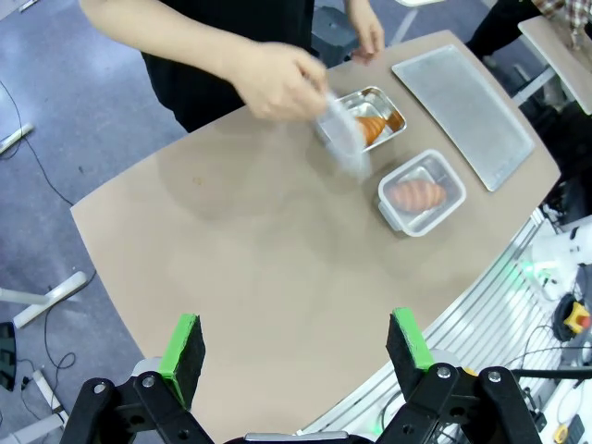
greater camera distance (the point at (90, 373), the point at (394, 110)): point at (90, 373)
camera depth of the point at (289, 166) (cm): 66.5
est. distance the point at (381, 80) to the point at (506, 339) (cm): 78.9
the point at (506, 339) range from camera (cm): 78.8
